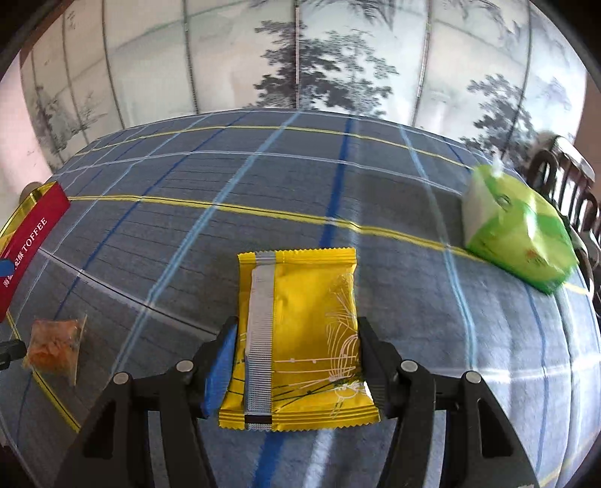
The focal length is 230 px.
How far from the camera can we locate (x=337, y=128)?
33.1cm

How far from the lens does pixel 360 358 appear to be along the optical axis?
9.3cm

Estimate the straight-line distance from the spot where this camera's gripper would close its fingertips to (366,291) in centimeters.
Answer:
4.7

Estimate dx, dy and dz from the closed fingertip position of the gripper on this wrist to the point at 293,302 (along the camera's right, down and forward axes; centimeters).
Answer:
(-0.2, -1.5, -1.7)

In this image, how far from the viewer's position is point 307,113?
39.1cm

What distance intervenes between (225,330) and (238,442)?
0.189 feet

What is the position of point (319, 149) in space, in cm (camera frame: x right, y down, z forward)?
(3.0, -14.0, 27.0)

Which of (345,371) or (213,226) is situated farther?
(213,226)

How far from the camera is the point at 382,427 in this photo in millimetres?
86

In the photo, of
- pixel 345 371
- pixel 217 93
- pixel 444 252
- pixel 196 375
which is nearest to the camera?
pixel 196 375

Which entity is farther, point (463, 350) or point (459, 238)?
point (459, 238)

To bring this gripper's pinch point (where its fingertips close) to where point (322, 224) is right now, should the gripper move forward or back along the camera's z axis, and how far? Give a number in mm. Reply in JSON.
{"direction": "forward", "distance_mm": 49}

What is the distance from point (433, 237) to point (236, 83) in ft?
3.192

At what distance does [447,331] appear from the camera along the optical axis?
0.386ft

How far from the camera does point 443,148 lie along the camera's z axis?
1.046 ft

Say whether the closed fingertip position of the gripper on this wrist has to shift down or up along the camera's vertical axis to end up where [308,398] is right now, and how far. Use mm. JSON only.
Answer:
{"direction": "down", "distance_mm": 21}

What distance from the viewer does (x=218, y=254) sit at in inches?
6.26

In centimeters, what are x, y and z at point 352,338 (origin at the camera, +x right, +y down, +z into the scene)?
(2.6, 3.6, 10.0)

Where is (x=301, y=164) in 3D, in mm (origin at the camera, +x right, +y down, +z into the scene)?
(6, -106, 242)

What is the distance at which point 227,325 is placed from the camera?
102mm

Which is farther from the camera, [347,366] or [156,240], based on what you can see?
[156,240]

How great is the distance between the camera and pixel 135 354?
0.109m

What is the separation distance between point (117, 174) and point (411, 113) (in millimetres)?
1006

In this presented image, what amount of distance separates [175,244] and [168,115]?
44.28 inches

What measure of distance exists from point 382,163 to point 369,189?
71 mm

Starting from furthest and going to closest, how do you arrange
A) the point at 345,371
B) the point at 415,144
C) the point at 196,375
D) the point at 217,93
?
1. the point at 217,93
2. the point at 415,144
3. the point at 345,371
4. the point at 196,375

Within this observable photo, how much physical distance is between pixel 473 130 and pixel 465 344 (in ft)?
3.475
